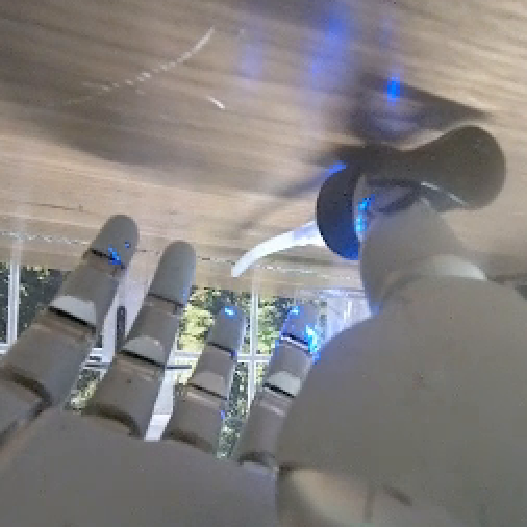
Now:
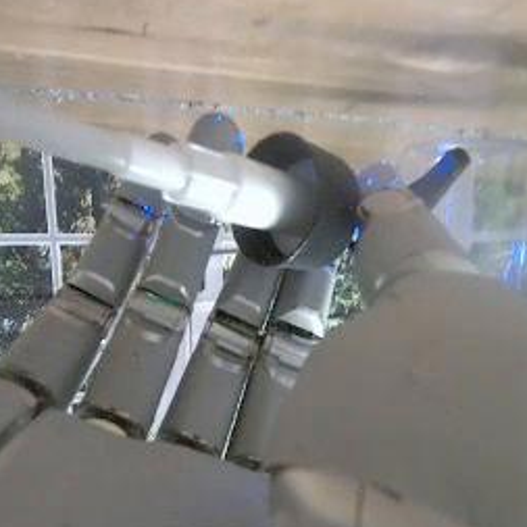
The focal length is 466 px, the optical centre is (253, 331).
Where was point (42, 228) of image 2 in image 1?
[1, 337]
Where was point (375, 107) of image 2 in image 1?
[293, 263]
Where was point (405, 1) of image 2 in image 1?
[278, 211]
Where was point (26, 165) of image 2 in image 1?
out of view
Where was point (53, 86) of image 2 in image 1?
[12, 231]
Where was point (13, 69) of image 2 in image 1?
out of view
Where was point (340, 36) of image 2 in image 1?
[239, 224]
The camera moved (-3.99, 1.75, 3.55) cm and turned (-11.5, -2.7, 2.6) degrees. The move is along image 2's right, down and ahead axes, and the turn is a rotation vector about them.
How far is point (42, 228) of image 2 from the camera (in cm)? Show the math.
In image 1: (1, 337)
Lens distortion: small, but non-square pixels can throw off triangulation
Depth ≈ 58.5 cm
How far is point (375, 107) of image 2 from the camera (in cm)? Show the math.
In image 1: (293, 263)
Lens distortion: small, but non-square pixels can throw off triangulation
Depth ≈ 32.9 cm
